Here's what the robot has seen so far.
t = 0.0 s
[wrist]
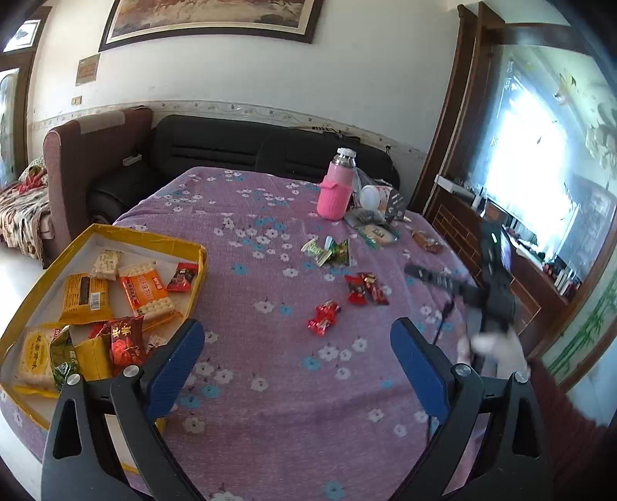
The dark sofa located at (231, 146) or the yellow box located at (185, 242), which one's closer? The yellow box located at (185, 242) and the dark sofa located at (231, 146) differ in depth, and the closer of them is the yellow box.
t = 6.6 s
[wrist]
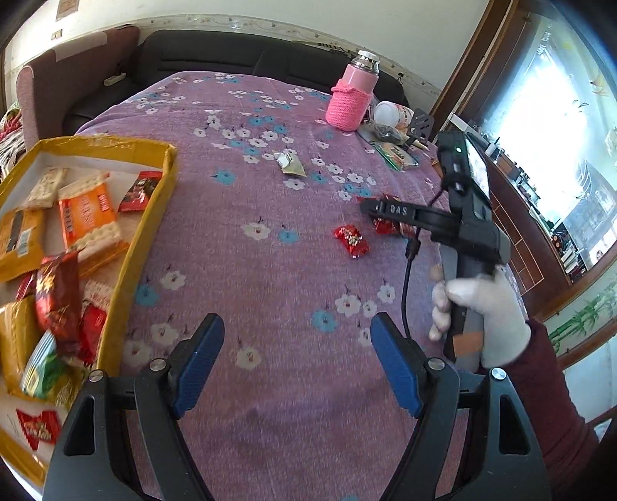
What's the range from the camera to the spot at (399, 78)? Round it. The estimated depth of the spot at (399, 78) from the camera is 1.2 meters.
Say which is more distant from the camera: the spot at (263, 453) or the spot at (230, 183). Of the spot at (263, 453) and the spot at (230, 183), the camera is farther from the spot at (230, 183).
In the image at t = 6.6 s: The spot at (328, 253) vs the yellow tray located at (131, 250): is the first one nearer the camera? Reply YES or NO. NO
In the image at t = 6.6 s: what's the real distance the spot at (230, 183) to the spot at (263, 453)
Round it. distance from the spot at (230, 183) to the spot at (263, 453) is roughly 0.3 meters
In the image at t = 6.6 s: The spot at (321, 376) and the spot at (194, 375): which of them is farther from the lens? Out of the spot at (321, 376) and the spot at (194, 375), the one further from the camera is the spot at (321, 376).
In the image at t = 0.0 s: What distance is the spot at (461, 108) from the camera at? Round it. Along the camera's viewing axis, the spot at (461, 108) is 1.2 meters out.
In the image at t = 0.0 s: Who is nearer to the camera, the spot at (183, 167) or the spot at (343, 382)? From the camera's viewpoint, the closer of the spot at (183, 167) and the spot at (343, 382) is the spot at (343, 382).
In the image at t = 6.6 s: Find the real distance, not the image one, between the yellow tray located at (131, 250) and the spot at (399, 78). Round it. The vector from the yellow tray located at (131, 250) to the spot at (399, 78) has a length of 1.8 meters.
